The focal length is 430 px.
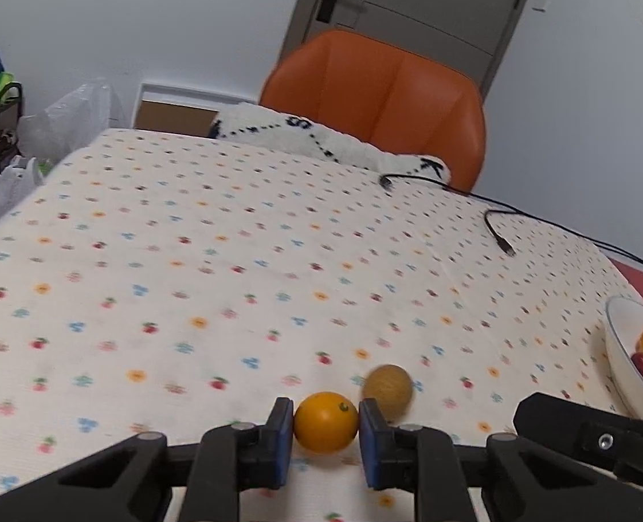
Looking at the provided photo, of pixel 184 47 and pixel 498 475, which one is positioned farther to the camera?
pixel 184 47

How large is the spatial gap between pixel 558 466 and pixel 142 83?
1696mm

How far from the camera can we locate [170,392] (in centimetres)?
17.0

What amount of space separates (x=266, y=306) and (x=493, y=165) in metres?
1.59

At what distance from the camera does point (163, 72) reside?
1434mm

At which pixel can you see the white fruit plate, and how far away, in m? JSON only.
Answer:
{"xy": [625, 378], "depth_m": 0.249}

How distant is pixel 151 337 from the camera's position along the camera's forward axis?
19.2cm

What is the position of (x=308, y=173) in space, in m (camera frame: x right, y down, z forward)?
(-0.013, -0.090, 0.436)

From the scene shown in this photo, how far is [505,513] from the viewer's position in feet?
0.23

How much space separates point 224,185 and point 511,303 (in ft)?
0.86

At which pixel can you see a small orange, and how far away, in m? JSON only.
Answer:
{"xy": [325, 421], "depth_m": 0.137}

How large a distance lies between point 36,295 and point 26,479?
0.346ft

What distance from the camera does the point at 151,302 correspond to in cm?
21.2

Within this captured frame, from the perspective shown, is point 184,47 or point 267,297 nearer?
point 267,297

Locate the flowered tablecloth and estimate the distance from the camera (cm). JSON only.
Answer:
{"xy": [195, 281], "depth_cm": 23.7}

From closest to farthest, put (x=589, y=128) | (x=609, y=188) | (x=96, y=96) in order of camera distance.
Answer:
(x=609, y=188)
(x=589, y=128)
(x=96, y=96)

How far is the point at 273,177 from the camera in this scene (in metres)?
0.40

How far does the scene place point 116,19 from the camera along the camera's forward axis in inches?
49.96

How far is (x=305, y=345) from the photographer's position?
0.22 m

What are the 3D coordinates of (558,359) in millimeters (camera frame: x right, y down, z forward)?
(183, 72, 286)
